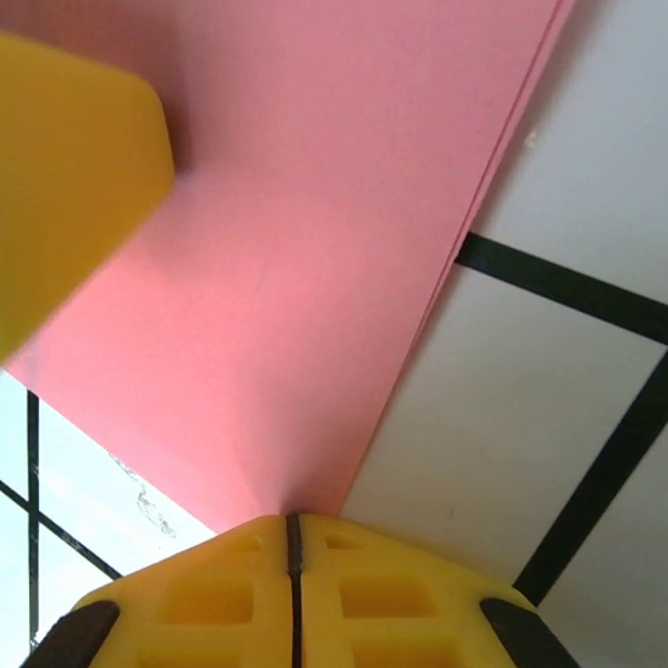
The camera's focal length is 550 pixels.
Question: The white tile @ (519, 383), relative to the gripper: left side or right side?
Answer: Right

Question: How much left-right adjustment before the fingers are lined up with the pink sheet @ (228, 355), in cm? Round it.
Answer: 1 cm to the left

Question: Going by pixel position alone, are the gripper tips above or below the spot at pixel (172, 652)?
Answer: Above

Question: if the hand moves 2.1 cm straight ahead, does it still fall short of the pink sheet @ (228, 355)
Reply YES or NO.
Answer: NO

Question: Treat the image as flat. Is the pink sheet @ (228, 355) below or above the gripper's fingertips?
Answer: Above

